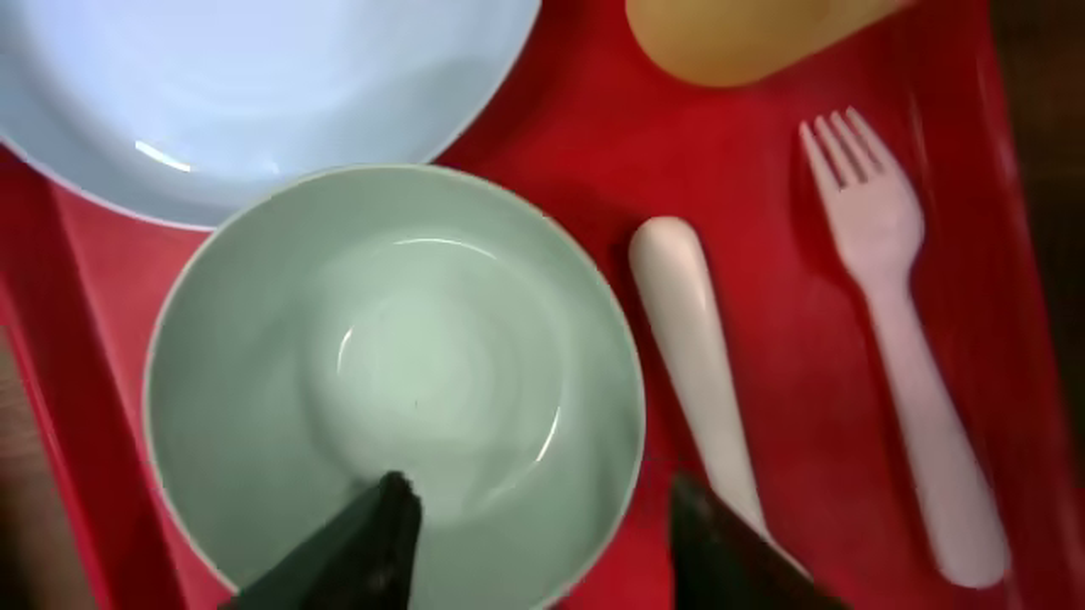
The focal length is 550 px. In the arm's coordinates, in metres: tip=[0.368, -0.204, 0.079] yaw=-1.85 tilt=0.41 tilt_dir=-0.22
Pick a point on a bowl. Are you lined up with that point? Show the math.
Bowl: at (399, 382)
Spot straight below the gripper: (546, 401)
Offset right in the picture ≈ -0.048 m
Offset up in the picture ≈ 0.006 m
Picture right, in the arm's axes = (cos(yaw), sin(yaw)) = (cos(-1.85), sin(-1.85)) = (-0.276, -0.961)
Picture up, in the arm's axes = (-sin(yaw), cos(yaw)) = (0.961, -0.276)
Move = offset right × picture right + offset up × picture up = -0.048 × (-0.276, -0.961) + 0.006 × (0.961, -0.276) = (0.019, 0.044) m
New position = tip + move = (0.368, -0.204) + (0.019, 0.044) = (0.387, -0.160) m
Length of the move = √(0.019² + 0.044²) = 0.048 m
Lined up (within 0.02 m)? 0.048 ≥ 0.02, so no
